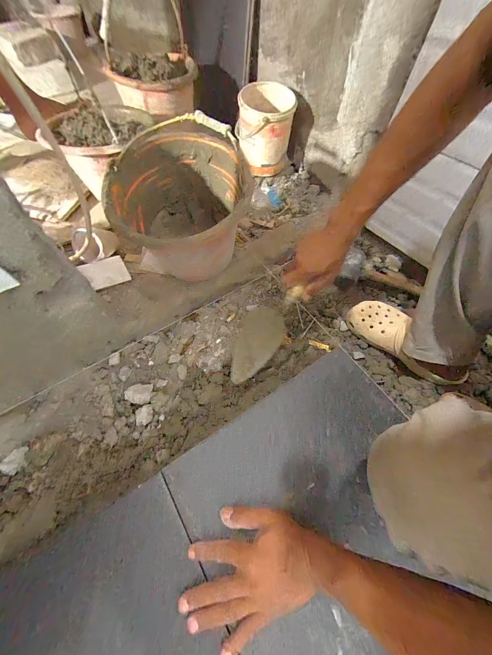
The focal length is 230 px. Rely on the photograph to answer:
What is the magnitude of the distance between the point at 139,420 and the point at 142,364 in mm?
123

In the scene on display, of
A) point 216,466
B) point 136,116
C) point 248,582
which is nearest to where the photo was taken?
point 248,582

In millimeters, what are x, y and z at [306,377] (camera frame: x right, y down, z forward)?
(120, 98, 457)

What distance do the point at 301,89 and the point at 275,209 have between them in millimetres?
305

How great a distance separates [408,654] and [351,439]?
228 millimetres

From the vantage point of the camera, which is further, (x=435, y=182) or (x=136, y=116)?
(x=136, y=116)

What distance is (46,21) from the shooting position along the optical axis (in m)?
1.173

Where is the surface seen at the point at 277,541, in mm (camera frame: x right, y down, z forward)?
(41, 282, 305)

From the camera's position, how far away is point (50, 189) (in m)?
0.663

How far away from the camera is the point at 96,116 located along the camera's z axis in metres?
0.529

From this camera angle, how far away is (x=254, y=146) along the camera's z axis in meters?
0.682

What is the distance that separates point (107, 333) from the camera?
0.495 meters

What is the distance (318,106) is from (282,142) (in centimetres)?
13.1

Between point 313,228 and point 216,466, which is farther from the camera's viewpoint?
point 313,228

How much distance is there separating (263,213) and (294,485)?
0.720 m

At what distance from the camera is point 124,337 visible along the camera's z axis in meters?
0.518

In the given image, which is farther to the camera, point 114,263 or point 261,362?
point 114,263

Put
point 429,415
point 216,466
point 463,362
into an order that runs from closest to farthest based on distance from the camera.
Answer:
1. point 429,415
2. point 216,466
3. point 463,362

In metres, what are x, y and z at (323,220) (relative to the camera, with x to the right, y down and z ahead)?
(0.232, -0.321, 0.695)

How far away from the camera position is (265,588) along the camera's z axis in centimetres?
28.6

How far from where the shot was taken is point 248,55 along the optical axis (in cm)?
90.5

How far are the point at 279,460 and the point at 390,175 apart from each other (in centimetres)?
46.3

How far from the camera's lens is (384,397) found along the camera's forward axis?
1.419ft
